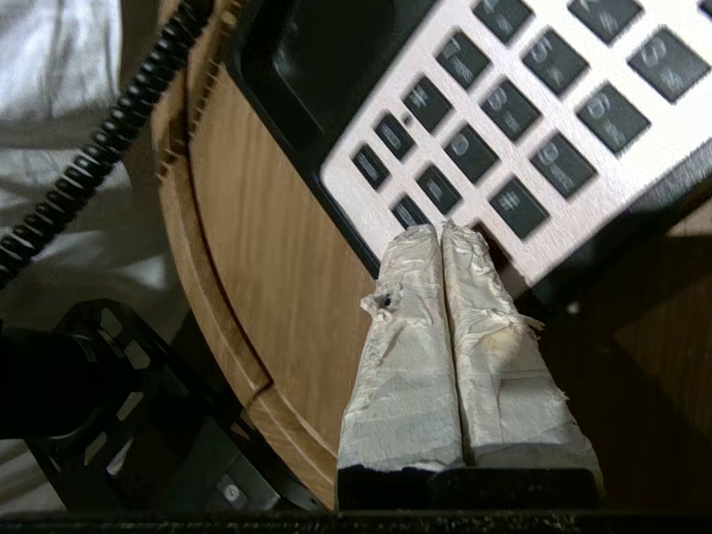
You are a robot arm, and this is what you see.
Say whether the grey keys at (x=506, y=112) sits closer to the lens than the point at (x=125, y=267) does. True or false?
True
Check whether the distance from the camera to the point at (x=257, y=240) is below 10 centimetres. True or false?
False
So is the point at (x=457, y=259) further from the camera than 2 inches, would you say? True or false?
True
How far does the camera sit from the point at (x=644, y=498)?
Estimated at 13.9 centimetres.
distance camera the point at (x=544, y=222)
It's roughly 11.9 centimetres from the lens.
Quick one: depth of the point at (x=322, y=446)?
Roughly 20.6 centimetres from the viewpoint.
